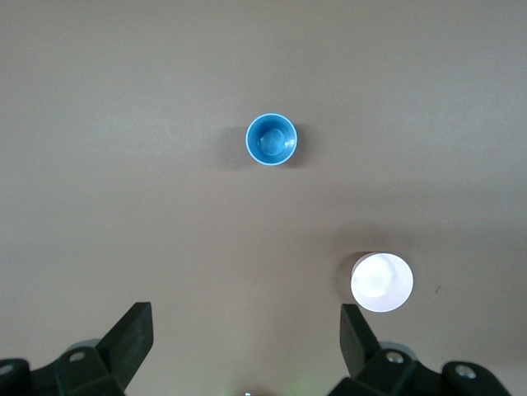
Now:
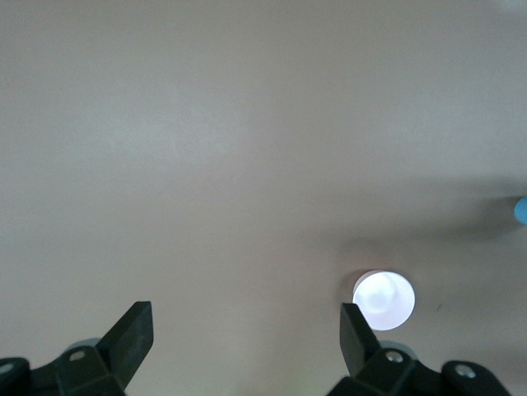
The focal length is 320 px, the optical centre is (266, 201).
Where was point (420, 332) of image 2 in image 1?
[419, 315]
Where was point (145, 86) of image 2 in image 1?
[139, 67]
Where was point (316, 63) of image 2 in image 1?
[312, 43]
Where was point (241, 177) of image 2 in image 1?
[238, 159]
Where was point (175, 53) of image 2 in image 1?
[170, 33]
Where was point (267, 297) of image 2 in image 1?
[264, 280]
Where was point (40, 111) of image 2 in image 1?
[33, 94]
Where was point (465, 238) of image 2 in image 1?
[464, 218]
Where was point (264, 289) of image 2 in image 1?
[262, 272]
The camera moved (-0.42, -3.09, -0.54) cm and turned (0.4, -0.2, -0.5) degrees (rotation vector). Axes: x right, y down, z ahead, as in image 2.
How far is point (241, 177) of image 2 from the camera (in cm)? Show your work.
Same point in image 1: (238, 159)
Lens distortion: small
With the camera's turn undone = (238, 159) rotated by (-0.4, 0.2, 0.5) degrees = (240, 161)
Parallax in y = 161 - 177 = -16 px
Pixels from centre = 161 - 201 = -40 px
Depth = (focal length · move down - pixels from centre · move ahead) / parallax = (320 · (-3.09) - (-40) · (-0.54)) / (-16) = (-988.8 - 21.6) / (-16) = -1010.4 / (-16) = 63.1 cm
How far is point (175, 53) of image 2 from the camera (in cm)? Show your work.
Same point in image 1: (170, 33)
Lens distortion: small
With the camera's turn undone = (170, 33) rotated by (-0.4, 0.2, 0.5) degrees = (173, 35)
Parallax in y = 35 - 53 = -18 px
Pixels from centre = 35 - 201 = -166 px
Depth = (focal length · move down - pixels from centre · move ahead) / parallax = (320 · (-3.09) - (-166) · (-0.54)) / (-18) = (-988.8 - 89.64) / (-18) = -1078.44 / (-18) = 59.9 cm
